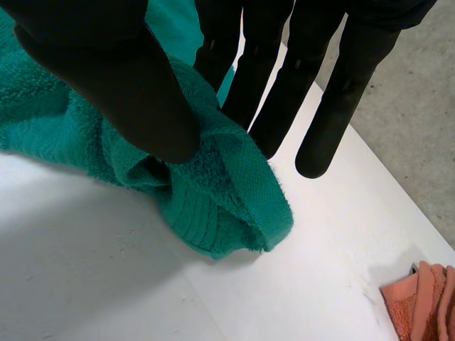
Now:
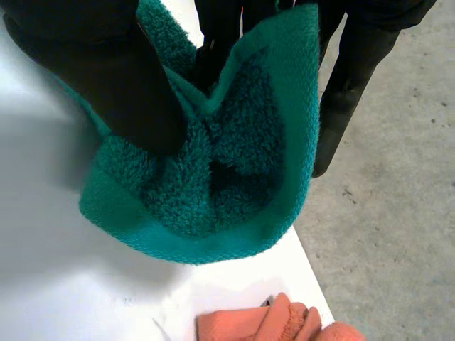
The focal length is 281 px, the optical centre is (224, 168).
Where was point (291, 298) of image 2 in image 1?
[430, 262]
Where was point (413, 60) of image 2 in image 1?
out of view
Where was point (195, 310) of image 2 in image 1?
[377, 284]
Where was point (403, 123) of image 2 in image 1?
out of view
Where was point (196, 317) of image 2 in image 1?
[379, 288]
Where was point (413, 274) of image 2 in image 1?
out of view
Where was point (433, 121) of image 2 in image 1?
out of view
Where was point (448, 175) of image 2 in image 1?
out of view
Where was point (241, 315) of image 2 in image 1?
[404, 283]
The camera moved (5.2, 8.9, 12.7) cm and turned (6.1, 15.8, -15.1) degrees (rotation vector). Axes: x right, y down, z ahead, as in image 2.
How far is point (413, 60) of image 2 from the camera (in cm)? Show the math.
Same point in image 1: out of view, so can't triangulate
Depth by eye: about 42.7 cm
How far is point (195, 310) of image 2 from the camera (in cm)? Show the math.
Same point in image 1: (377, 284)
Lens distortion: small
Without the rotation = (377, 284) rotated by (-6.1, -15.8, 15.1) degrees = (257, 334)
Disparity in x = 257 - 195 = 62 px
Pixels from centre = 257 - 224 = 33 px
Depth = (focal length * move right - pixels from centre * move ahead) / disparity = (281 * 5.2 - 33 * 12.7) / 62 = (1461.2 - 419.1) / 62 = 1042.1 / 62 = 16.8 cm
